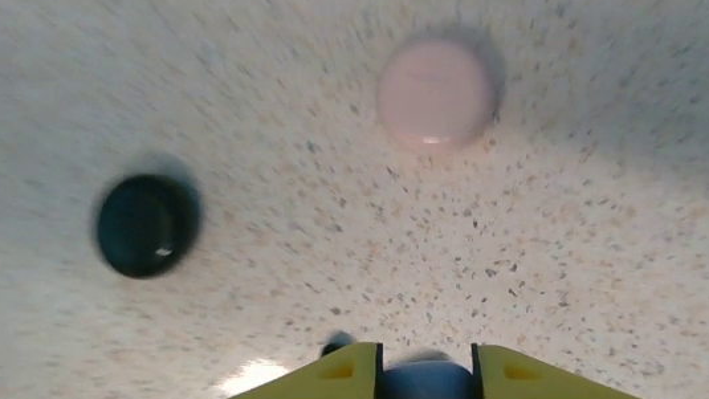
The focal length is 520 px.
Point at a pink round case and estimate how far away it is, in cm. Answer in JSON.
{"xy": [436, 93], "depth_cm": 20.6}
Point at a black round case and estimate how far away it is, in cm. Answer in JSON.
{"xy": [146, 224], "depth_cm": 23.1}
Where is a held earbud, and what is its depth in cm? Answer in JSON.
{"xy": [427, 394], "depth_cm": 8.0}
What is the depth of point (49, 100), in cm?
26.8
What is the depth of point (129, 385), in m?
0.25
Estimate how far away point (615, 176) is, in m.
0.21
